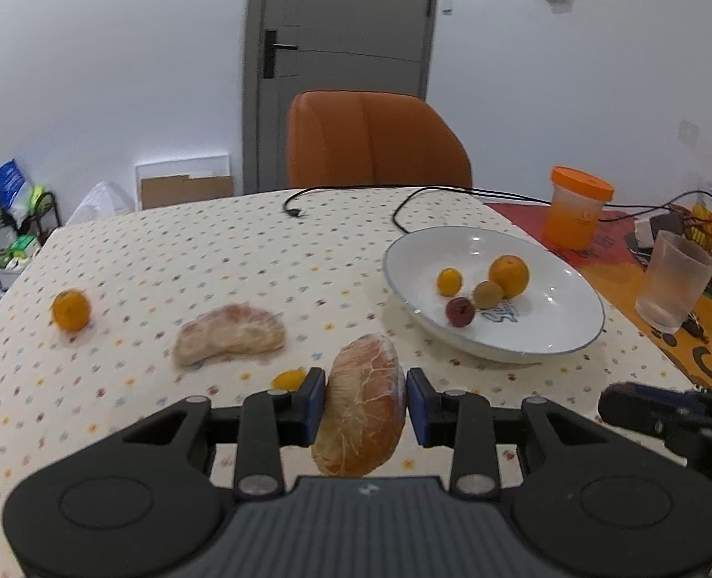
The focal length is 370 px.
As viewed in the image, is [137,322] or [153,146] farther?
[153,146]

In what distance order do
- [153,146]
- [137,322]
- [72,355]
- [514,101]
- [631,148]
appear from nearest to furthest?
[72,355]
[137,322]
[631,148]
[514,101]
[153,146]

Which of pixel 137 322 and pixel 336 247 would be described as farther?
pixel 336 247

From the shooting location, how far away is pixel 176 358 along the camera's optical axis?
244 mm

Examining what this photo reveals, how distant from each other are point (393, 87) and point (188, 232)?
154.9 centimetres

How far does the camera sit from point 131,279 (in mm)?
338

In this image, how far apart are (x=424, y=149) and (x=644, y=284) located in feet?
1.904

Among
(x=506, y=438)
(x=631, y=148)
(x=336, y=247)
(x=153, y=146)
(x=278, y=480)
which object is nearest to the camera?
(x=278, y=480)

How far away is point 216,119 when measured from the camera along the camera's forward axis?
147.6 centimetres

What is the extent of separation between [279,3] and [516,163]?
121.8 cm

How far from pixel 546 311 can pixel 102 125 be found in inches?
71.81

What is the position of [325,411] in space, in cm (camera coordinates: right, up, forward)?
(-1.0, -4.2, 12.1)

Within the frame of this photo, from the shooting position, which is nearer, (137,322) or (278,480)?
(278,480)

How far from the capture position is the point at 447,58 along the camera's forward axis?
143.1cm

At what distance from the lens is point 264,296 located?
1.086 feet

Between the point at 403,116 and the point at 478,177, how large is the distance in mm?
760

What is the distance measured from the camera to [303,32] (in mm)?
1354

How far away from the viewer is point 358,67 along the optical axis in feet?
4.982

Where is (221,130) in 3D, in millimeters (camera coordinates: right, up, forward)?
(-620, 725, 1509)

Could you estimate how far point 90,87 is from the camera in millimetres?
1158

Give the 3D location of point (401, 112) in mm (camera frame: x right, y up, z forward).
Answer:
(100, 399, 767)

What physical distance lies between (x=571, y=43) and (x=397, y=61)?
0.948 metres

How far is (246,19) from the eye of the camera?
124.2 centimetres
